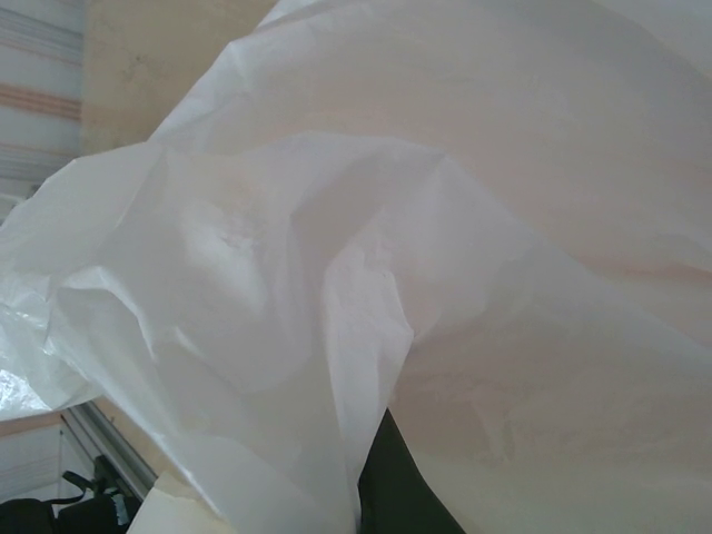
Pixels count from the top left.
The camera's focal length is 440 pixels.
point <551, 176> z-depth ... 18.6 centimeters
point <553, 236> camera distance ... 18.5 centimeters
point <531, 188> z distance from camera ... 19.1 centimeters
